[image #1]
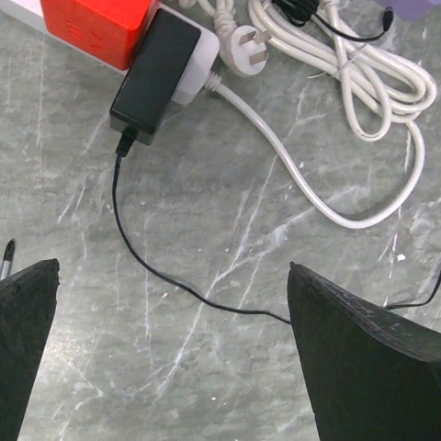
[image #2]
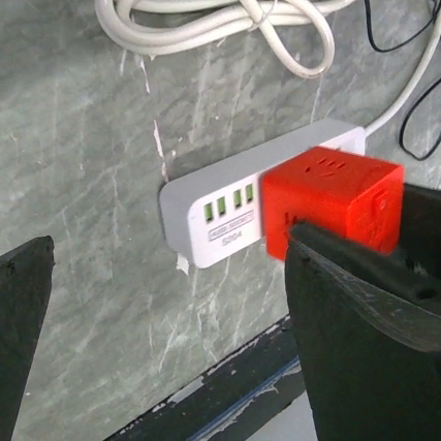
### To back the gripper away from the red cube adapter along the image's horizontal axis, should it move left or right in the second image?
left

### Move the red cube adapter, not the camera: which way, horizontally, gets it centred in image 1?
right

